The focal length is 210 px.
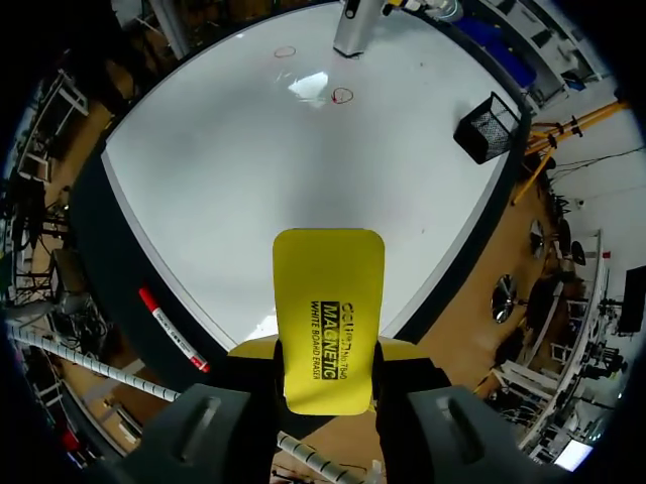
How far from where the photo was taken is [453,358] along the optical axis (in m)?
1.106

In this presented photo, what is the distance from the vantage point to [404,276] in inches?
9.90

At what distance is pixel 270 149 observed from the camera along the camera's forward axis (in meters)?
0.237

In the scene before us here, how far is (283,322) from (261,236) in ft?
0.515

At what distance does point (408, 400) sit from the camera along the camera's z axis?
0.052m

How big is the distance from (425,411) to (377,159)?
0.267 m

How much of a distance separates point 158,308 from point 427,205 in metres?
0.387

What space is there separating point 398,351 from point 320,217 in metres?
0.180

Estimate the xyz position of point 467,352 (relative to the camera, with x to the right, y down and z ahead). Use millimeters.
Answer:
(980, 743, 1123)

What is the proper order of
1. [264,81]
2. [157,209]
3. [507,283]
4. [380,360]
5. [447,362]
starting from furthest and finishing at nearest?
1. [507,283]
2. [447,362]
3. [264,81]
4. [157,209]
5. [380,360]

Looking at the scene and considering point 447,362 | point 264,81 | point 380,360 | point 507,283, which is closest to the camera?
point 380,360

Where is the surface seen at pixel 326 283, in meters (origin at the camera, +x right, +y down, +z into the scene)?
(-0.001, 0.016, 0.090)

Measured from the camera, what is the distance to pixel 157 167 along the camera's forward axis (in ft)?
0.705

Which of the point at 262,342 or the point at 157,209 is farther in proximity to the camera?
the point at 157,209

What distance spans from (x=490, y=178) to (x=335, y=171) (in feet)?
0.928

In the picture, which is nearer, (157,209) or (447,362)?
(157,209)

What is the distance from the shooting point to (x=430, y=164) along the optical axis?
0.265 meters

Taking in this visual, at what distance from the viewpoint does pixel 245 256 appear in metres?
0.228

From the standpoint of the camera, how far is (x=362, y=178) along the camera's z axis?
9.84 inches

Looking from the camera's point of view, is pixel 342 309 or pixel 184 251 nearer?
pixel 342 309

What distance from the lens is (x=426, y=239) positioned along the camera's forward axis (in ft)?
0.847

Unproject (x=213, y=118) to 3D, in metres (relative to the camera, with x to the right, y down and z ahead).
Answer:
(-0.162, -0.182, 0.229)

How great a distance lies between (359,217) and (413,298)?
0.409ft
